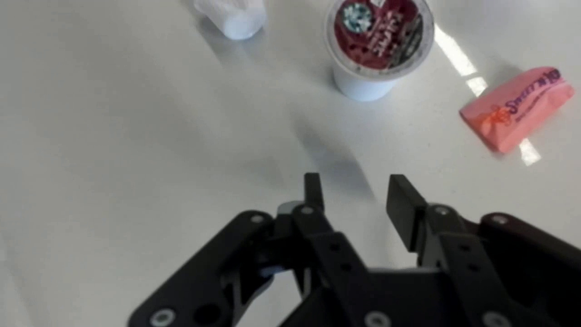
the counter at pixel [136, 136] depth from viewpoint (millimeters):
203
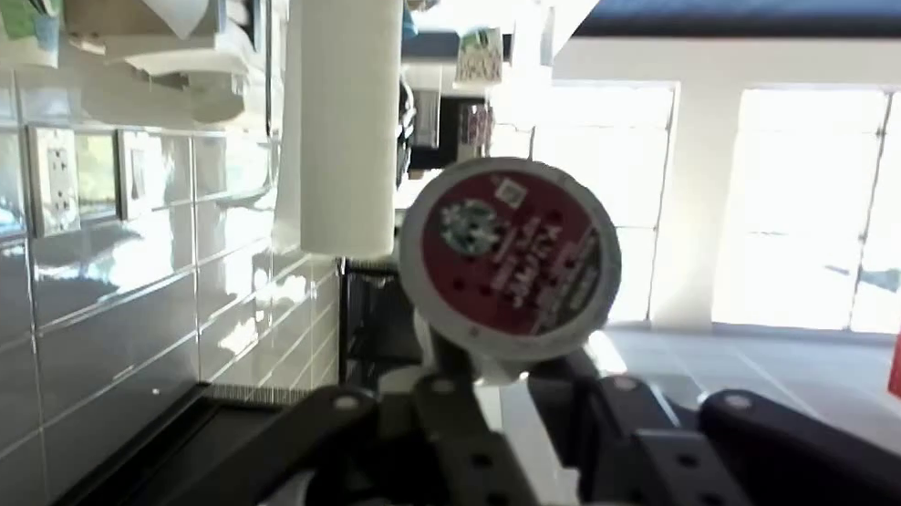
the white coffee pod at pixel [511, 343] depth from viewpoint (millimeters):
134
